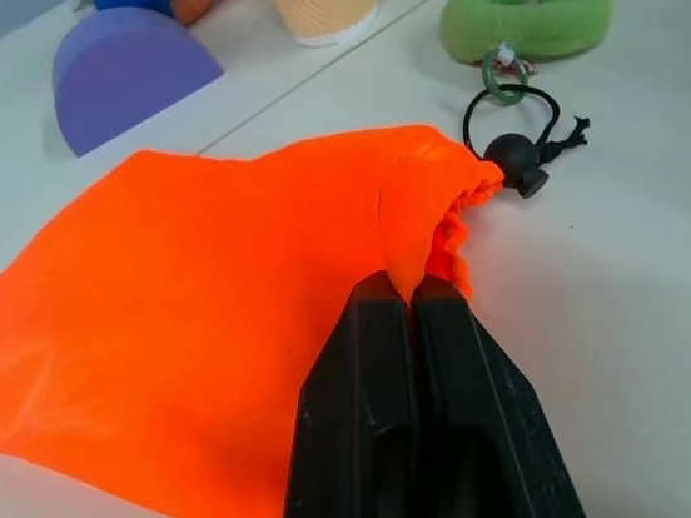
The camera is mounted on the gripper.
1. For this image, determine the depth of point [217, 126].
263 mm
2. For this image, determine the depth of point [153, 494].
131 mm
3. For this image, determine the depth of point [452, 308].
74 mm
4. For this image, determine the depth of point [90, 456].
142 mm
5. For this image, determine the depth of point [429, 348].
69 mm
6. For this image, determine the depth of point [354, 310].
75 mm
